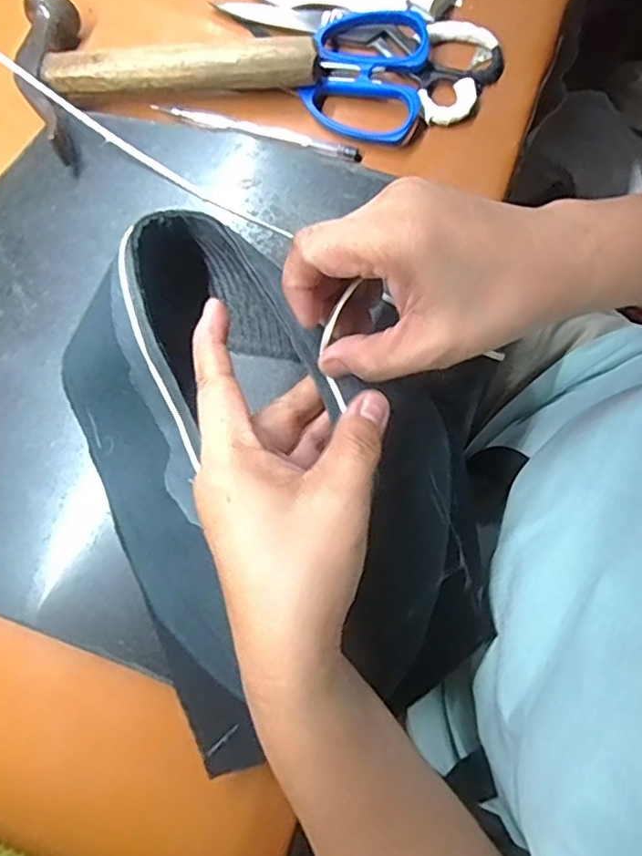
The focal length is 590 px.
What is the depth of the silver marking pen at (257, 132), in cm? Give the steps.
Edges: (152, 107), (361, 155)
Actual size across the view ≈ 14.1 cm
Apparent size = sqrt((361 - 152)^2 + (155 - 107)^2) = 214 px
Depth = focal length * actual size / apparent size = 590 * 14.1 / 214 = 38.9 cm
